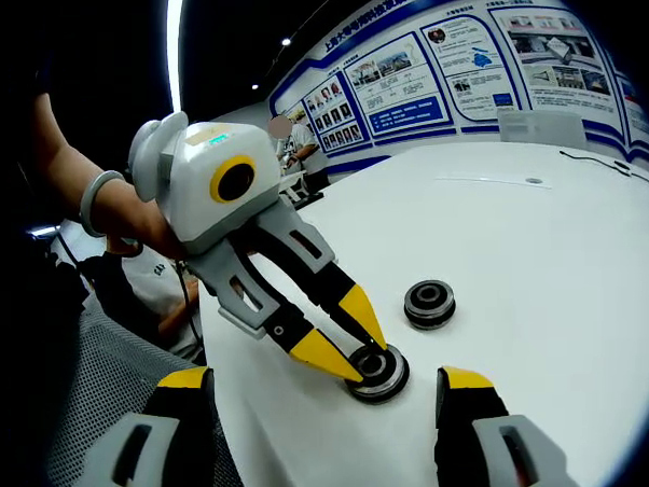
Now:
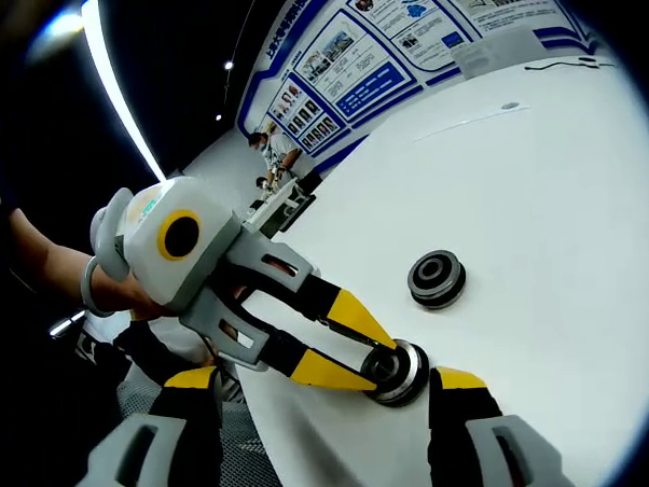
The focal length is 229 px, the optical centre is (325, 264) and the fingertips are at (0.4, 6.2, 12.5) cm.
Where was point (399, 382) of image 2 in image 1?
[383, 380]
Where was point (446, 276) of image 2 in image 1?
[440, 303]
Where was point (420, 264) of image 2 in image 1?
[421, 286]
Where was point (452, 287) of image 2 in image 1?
[442, 314]
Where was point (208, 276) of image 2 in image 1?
[232, 230]
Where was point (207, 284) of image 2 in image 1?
[228, 238]
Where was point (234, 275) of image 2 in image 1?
[256, 239]
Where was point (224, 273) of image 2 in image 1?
[248, 233]
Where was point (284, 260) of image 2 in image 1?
[310, 240]
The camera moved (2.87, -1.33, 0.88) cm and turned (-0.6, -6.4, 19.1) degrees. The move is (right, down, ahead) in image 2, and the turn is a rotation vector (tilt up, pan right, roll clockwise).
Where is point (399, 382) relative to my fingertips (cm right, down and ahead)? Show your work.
In image 1: (383, 380)
Lens distortion: significant, but it mostly cancels in the depth
Without the rotation = (383, 380) rotated by (0.6, 6.4, -19.1) degrees = (447, 352)
Shift in x = 447 - 399 = 48 px
Pixels from centre = 447 - 325 = 122 px
Depth = (focal length · move right - pixels from centre · move ahead) / shift = (229 · 2.87 - 122 · 0.88) / 48 = (657.23 - 107.36) / 48 = 549.87 / 48 = 11.5 cm
Right of the camera ≈ 4.3 cm
Down from the camera ≈ 6.8 cm
From the fingertips = (right, down, depth) - fingertips = (4.3, 6.8, 11.5) - (0.4, 6.2, 12.5) = (3.9, 0.6, -1.0) cm
Between the fingers? maybe
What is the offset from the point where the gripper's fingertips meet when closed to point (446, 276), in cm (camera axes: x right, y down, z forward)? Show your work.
In image 1: (440, 303)
Lens distortion: too large to triangulate
Depth ≈ 13.6 cm
Right of the camera ≈ 8.0 cm
Down from the camera ≈ 0.8 cm
From the fingertips = (right, down, depth) - fingertips = (8.0, 0.8, 13.6) - (0.4, 6.2, 12.5) = (7.6, -5.4, 1.1) cm
Between the fingers? no
